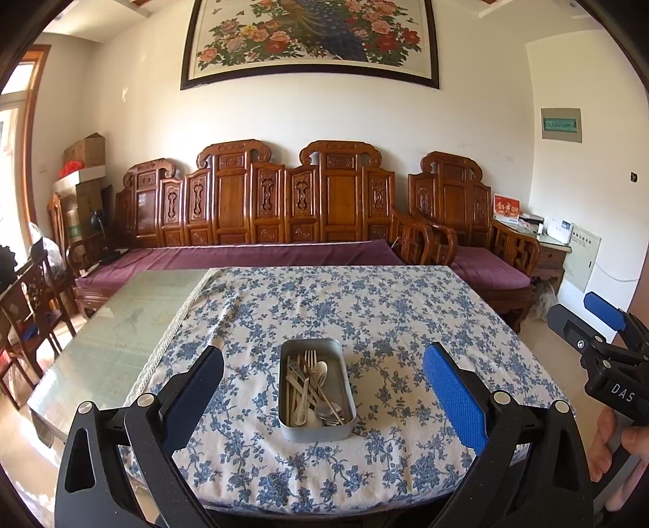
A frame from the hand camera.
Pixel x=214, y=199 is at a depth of 149 cm.
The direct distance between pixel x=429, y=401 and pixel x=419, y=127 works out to 167 cm.
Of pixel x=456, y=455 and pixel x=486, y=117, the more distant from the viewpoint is pixel x=486, y=117.
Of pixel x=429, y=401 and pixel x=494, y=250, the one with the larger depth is pixel x=494, y=250.
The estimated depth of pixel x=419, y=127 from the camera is 140 cm.
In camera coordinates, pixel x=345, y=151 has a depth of 144 cm.
